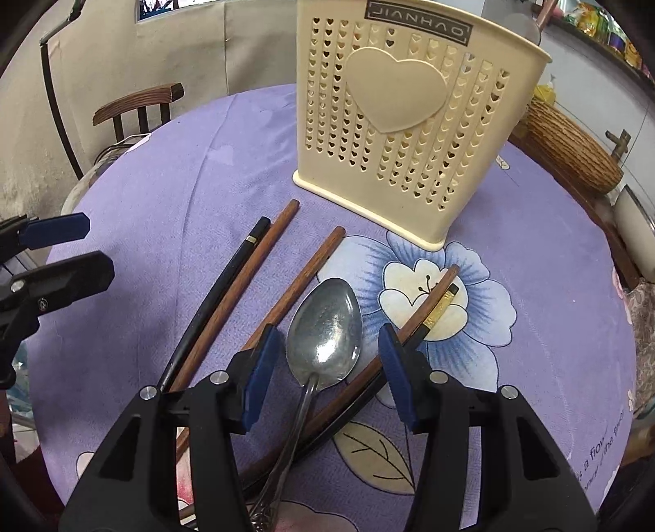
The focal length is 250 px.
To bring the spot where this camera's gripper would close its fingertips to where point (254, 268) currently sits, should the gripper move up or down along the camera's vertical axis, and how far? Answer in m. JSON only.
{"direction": "up", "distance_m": 0.034}

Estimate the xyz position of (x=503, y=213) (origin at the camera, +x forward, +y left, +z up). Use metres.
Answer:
(0.219, -0.189, 0.055)

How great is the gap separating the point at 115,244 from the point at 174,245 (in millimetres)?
61

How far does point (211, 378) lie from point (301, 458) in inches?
2.33

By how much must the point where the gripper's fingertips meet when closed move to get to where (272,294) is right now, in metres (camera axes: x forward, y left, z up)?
(0.011, 0.033, 0.019)

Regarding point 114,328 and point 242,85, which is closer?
point 114,328

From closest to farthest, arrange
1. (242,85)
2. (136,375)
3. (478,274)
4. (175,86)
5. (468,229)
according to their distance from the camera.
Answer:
(136,375)
(478,274)
(468,229)
(175,86)
(242,85)

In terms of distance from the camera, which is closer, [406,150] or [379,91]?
[379,91]

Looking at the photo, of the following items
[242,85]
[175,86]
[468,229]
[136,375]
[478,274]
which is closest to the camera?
[136,375]

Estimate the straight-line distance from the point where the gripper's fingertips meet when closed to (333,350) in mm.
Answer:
15

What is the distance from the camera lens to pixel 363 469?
3.57 inches

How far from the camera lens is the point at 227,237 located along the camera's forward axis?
0.161 m

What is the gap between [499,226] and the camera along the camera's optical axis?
205 mm

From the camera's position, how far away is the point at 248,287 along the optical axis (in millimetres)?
142

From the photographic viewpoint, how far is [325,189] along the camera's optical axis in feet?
0.628

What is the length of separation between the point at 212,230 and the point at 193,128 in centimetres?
19.7

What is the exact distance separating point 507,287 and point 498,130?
123 mm

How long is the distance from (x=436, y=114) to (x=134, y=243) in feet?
0.705

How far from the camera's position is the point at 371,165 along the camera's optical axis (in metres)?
0.154

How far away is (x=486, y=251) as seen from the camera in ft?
0.596

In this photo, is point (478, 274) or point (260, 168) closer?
point (478, 274)

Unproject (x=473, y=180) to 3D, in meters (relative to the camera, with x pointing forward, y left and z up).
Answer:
(0.121, -0.084, 0.048)

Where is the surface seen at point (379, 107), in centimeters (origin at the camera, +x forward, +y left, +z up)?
(11.9, -2.9, 8.7)

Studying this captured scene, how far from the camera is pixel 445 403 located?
0.060 meters

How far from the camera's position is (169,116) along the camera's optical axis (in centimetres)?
43.4

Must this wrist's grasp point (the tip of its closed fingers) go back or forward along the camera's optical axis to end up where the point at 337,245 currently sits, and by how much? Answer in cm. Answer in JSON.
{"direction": "forward", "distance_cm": 3.7}

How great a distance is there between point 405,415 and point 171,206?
208 millimetres
